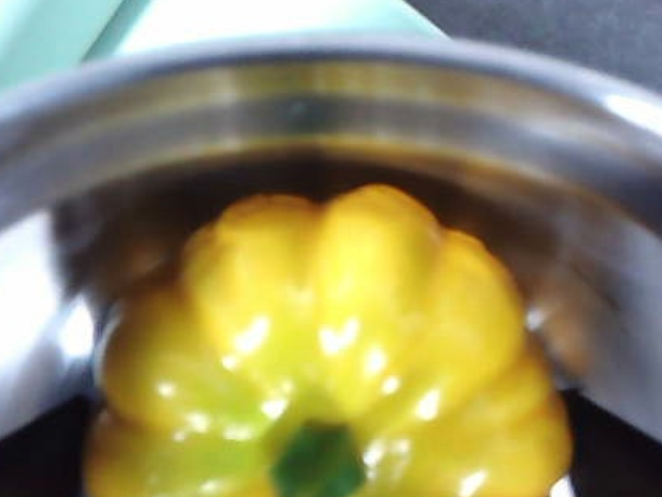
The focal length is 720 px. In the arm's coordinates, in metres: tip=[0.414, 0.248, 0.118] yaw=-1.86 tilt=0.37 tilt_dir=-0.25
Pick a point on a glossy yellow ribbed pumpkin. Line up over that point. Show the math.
Glossy yellow ribbed pumpkin: pixel (327, 489)
Going straight down, the gripper lands at: (330, 418)
Gap right in the picture ~ -0.001 m
Gap up in the picture ~ 0.000 m
Picture right, in the arm's axes = (cos(yaw), sin(yaw)) = (cos(-1.86), sin(-1.86)) = (-0.285, -0.958)
Picture up, in the arm's axes = (-sin(yaw), cos(yaw)) = (0.958, -0.285)
Move = gap right * picture right + gap up * picture up = -0.001 * (-0.285, -0.958) + 0.000 * (0.958, -0.285) = (0.000, 0.001) m
Target = tip + move = (0.414, 0.248) + (0.000, 0.001) = (0.414, 0.249) m
Distance to move = sqrt(0.000**2 + 0.001**2) = 0.001 m
Lined up before moving (within 0.02 m)? 0.001 < 0.02, so yes
